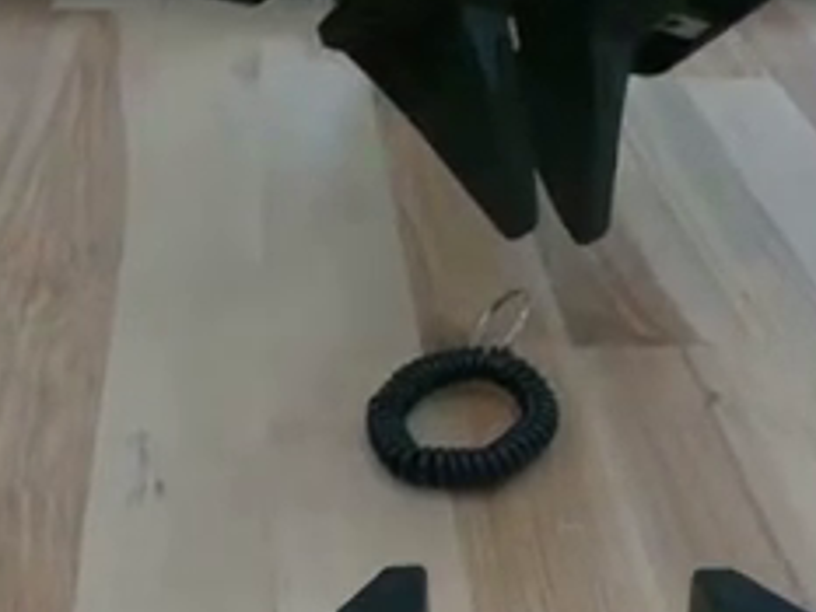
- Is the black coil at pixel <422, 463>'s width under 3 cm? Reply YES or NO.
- NO
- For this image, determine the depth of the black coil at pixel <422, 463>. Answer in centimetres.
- Depth: 27.9 cm.
